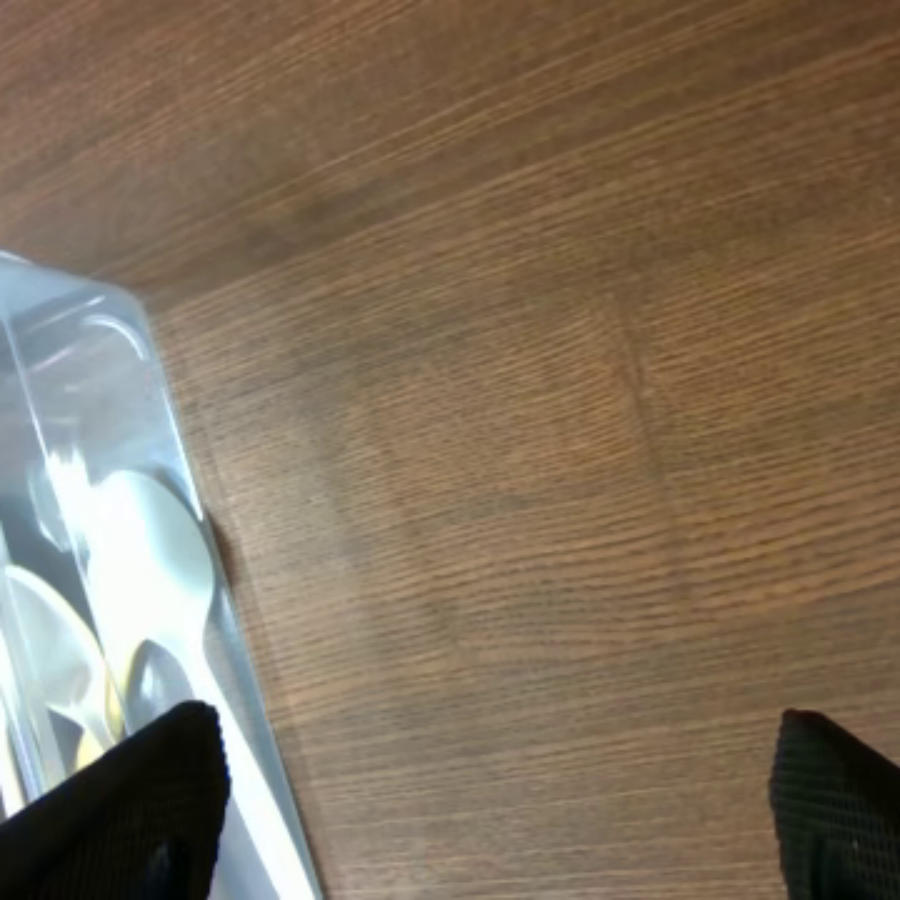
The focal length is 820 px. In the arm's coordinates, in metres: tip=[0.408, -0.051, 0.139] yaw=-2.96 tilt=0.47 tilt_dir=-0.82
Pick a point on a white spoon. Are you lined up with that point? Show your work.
White spoon: pixel (151, 571)
Going straight down, the gripper lands at: (636, 549)
Error right in the image ≈ -0.166 m
Error up in the image ≈ -0.014 m
Image right, in the arm's axes = (cos(yaw), sin(yaw)) = (cos(-2.96), sin(-2.96)) = (-0.984, -0.181)
Image up, in the arm's axes = (-sin(yaw), cos(yaw)) = (0.181, -0.984)
Move = error right · image right + error up · image up = -0.166 · (-0.984, -0.181) + (-0.014) · (0.181, -0.984) = (0.161, 0.044) m
New position = tip + move = (0.408, -0.051) + (0.161, 0.044) = (0.569, -0.007) m
Length of the move = √(0.161² + 0.044²) = 0.167 m
Lined up (within 0.02 m)? 0.167 ≥ 0.02, so no
